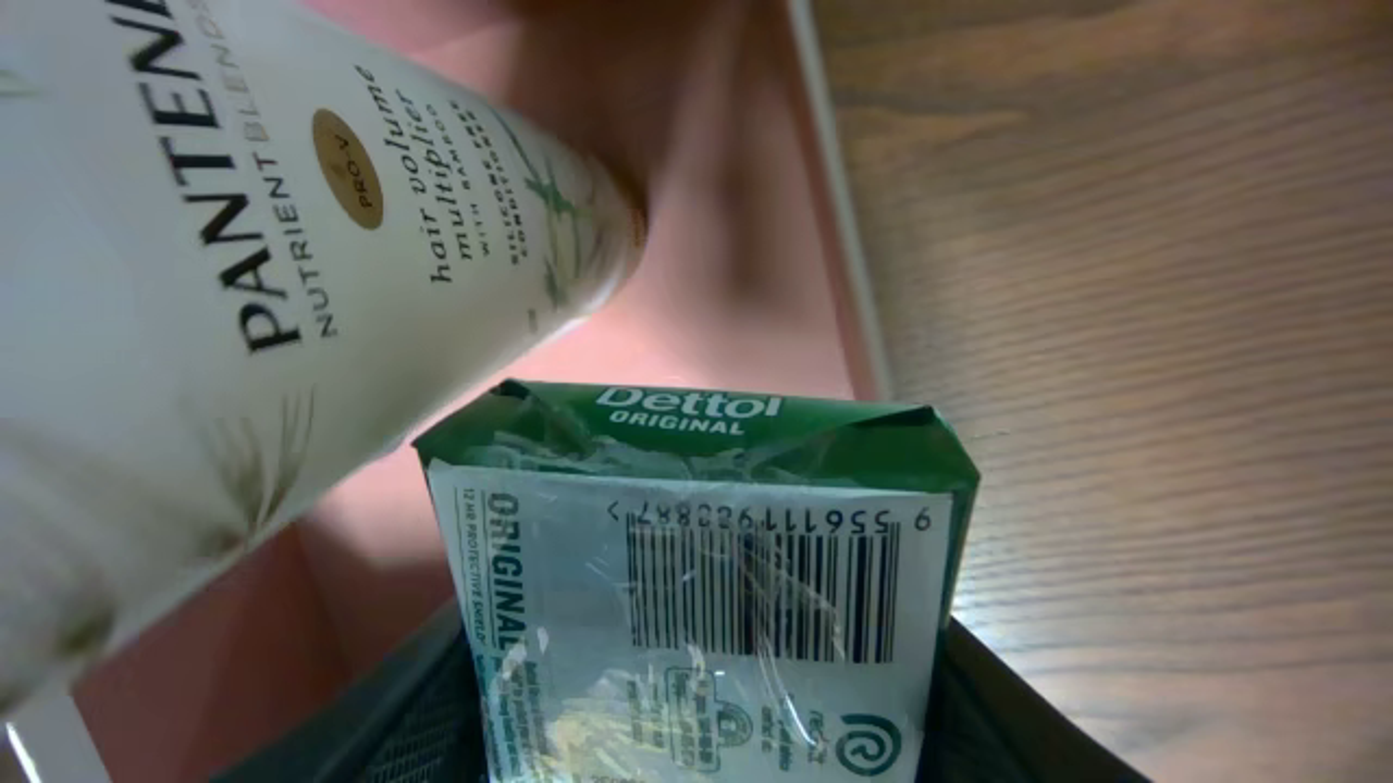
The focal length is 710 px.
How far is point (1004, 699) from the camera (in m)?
0.064
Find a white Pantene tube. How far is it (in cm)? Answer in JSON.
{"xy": [301, 235], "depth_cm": 6.5}
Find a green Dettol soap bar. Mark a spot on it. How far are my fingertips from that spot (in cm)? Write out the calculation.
Where the fingertips would meet: pixel (688, 647), depth: about 9.5 cm
Green Dettol soap bar: pixel (704, 536), depth: about 6.7 cm
Ahead = object depth - fingertip depth = 6.7 - 9.5 = -2.8 cm
Right of the fingertips: about 0.2 cm
Down from the fingertips: about -2.1 cm
Straight-line distance = sqrt(ahead^2 + right^2 + down^2) = sqrt((-2.8)^2 + 0.2^2 + (-2.1)^2) = 3.5 cm
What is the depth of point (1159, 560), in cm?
20.0
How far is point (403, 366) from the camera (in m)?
0.080
